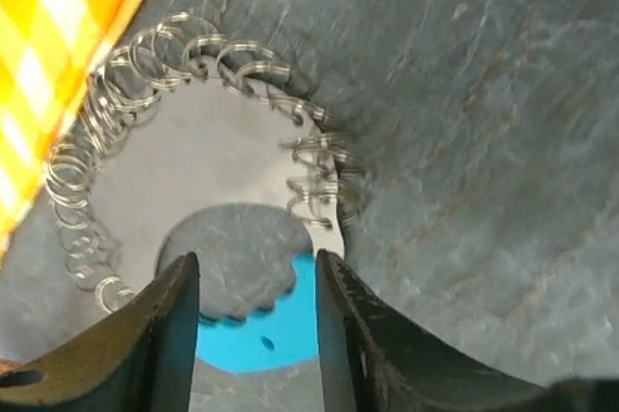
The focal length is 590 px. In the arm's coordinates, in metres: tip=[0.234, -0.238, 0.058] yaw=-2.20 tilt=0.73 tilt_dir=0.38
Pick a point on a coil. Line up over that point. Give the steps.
Coil: at (173, 54)
Going straight down, the gripper lands at: (347, 194)
Gap right in the picture ≈ -0.071 m
Gap up in the picture ≈ 0.033 m
Picture right, in the arm's axes = (cos(yaw), sin(yaw)) = (cos(-2.20), sin(-2.20)) = (-0.589, -0.808)
Picture up, in the arm's axes = (-sin(yaw), cos(yaw)) = (0.808, -0.589)
Move = gap right × picture right + gap up × picture up = -0.071 × (-0.589, -0.808) + 0.033 × (0.808, -0.589) = (0.068, 0.038) m
New position = tip + move = (0.234, -0.238) + (0.068, 0.038) = (0.302, -0.200) m
Length of the move = √(0.068² + 0.038²) = 0.078 m
Lined up already (within 0.02 m)? 0.078 ≥ 0.02, so no
